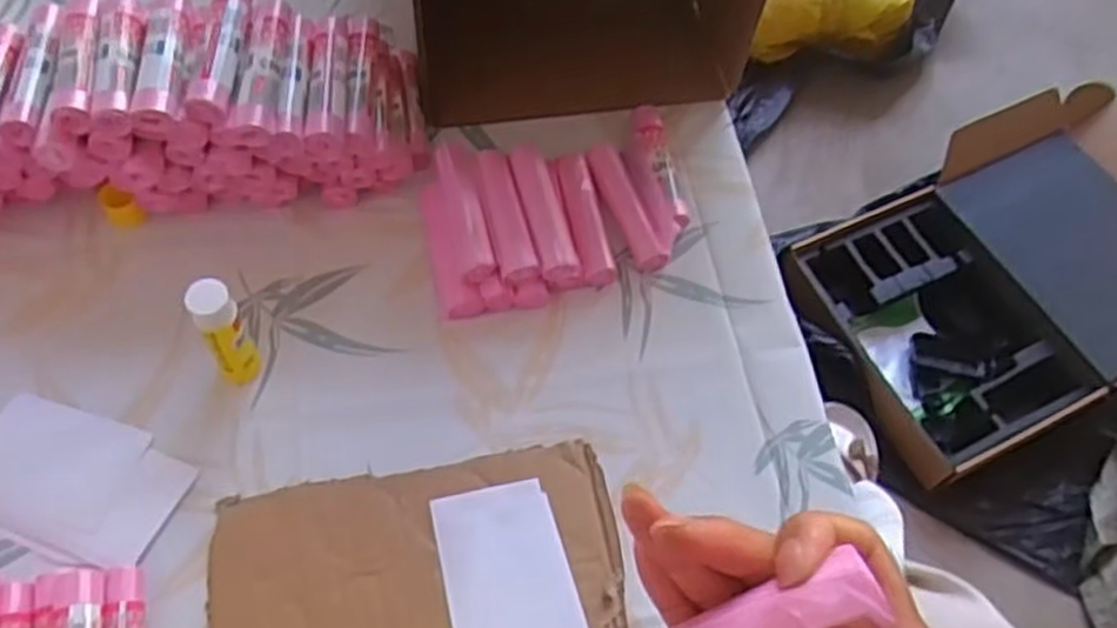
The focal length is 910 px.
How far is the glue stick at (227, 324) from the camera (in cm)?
64.4
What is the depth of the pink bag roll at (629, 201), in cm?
78.3
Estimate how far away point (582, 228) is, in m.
0.76
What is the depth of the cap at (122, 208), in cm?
72.0
